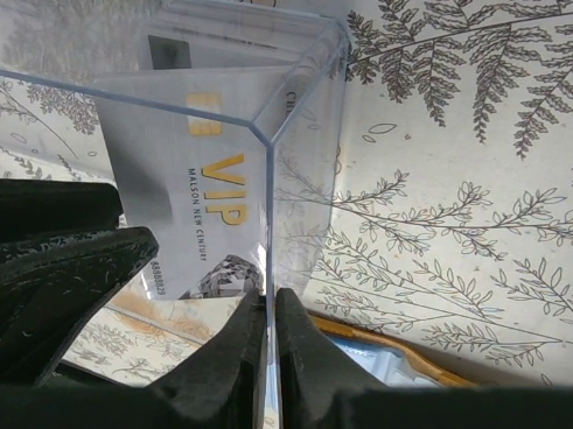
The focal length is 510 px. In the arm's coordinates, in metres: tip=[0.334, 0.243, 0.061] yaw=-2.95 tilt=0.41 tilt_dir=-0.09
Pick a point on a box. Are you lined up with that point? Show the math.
Box: at (219, 134)
Spot straight below the gripper: (325, 196)
Offset right in the image ≈ -0.023 m
Offset up in the image ≈ 0.038 m
Image right, in the arm's axes = (cos(yaw), sin(yaw)) = (cos(-2.95), sin(-2.95)) = (-0.982, -0.190)
Image up, in the arm's axes = (-sin(yaw), cos(yaw)) = (0.190, -0.982)
Move = offset right × image right + offset up × image up = -0.023 × (-0.982, -0.190) + 0.038 × (0.190, -0.982) = (0.030, -0.033) m
New position = tip + move = (0.334, 0.243) + (0.030, -0.033) = (0.364, 0.210) m
Length of the move = √(0.030² + (-0.033)²) = 0.045 m
Lined up (within 0.02 m)? 0.045 ≥ 0.02, so no
